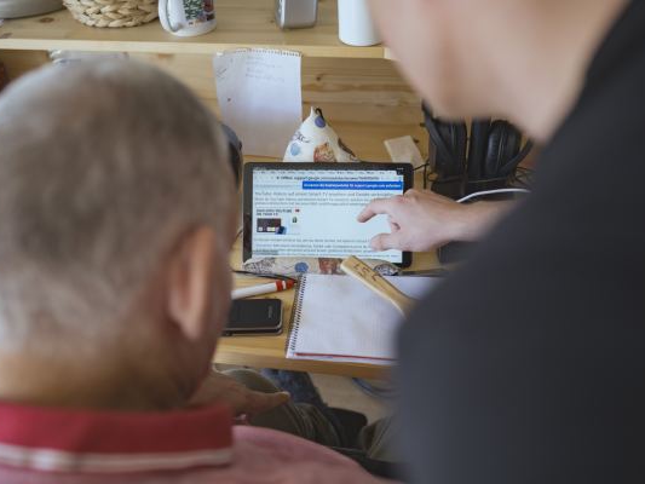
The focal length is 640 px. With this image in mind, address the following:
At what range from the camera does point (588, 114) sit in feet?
1.40

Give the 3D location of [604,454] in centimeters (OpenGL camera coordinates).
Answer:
(16, -12, -36)

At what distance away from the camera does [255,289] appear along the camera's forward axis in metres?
1.12

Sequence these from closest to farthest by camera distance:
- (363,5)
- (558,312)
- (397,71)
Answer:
1. (558,312)
2. (363,5)
3. (397,71)

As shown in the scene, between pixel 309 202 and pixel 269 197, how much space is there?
0.25 feet

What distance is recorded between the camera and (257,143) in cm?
146

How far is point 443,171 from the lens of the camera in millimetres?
1330

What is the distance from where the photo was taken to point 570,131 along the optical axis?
17.0 inches

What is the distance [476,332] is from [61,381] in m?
0.36

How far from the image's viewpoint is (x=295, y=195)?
1208mm

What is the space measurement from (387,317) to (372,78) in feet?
2.23

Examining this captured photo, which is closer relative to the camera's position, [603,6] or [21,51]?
[603,6]

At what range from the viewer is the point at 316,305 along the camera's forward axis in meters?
1.10

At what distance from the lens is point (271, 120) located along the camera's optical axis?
1424mm

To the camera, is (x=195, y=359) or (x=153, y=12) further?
(x=153, y=12)

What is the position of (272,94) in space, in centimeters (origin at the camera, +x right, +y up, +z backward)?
(-11, 32, -138)

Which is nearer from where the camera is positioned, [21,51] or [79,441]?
[79,441]

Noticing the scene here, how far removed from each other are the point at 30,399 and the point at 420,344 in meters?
0.34

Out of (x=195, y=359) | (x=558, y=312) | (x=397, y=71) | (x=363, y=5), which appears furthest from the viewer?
(x=397, y=71)

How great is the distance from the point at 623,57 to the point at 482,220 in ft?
2.32

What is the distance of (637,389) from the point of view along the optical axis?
36 centimetres

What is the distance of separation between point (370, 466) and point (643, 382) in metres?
0.63

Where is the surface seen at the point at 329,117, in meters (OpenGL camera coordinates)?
(0.02, 0.31, -1.59)
